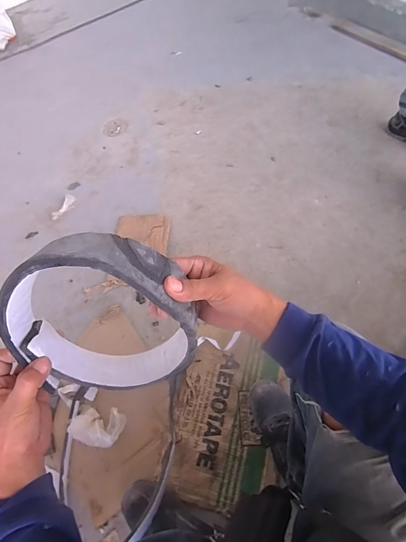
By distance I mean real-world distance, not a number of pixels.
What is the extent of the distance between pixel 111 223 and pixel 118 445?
2.286 feet

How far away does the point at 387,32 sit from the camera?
1.377 m

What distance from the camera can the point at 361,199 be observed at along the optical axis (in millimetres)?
1084

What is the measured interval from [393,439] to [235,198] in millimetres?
898

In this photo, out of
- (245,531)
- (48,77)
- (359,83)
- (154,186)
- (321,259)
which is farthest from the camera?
(48,77)

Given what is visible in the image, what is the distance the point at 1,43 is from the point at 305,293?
76.14 inches

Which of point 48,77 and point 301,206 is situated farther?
point 48,77

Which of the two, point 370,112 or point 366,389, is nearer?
point 366,389

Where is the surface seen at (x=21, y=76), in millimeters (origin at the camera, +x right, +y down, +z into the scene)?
(-871, -932, 1522)

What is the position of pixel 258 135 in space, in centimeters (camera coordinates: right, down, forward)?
(21.9, -53.3, 125.4)

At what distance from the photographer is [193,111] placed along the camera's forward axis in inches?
53.06

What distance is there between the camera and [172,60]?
154.2 centimetres

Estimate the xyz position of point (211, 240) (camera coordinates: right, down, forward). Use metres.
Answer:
(0.027, -0.104, 1.072)

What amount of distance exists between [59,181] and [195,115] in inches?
24.09

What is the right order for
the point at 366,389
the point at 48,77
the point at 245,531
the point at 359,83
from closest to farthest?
the point at 366,389, the point at 245,531, the point at 359,83, the point at 48,77

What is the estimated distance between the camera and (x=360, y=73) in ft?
4.759

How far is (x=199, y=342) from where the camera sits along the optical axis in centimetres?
90.8

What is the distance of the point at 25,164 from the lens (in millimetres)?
1248

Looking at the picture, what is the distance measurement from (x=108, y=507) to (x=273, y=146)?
48.76 inches

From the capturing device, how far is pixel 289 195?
111.4cm

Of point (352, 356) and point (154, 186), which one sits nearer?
point (352, 356)

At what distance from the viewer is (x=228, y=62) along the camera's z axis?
57.91 inches

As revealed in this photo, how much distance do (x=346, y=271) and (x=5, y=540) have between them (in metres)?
0.953
